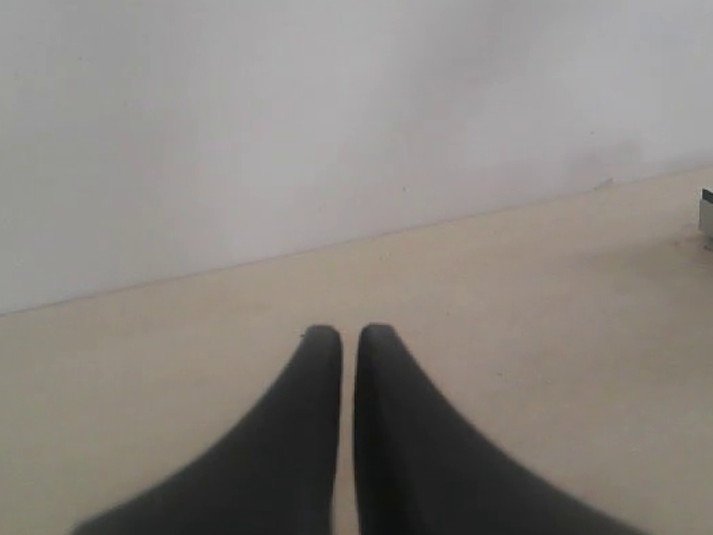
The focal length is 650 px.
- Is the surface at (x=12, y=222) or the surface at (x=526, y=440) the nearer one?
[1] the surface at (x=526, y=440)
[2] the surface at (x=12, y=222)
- 1
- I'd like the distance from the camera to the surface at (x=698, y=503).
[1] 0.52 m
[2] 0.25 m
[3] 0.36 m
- 3
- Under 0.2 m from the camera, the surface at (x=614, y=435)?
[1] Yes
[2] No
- 2
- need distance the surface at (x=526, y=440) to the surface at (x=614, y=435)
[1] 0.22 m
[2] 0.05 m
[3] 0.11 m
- 2
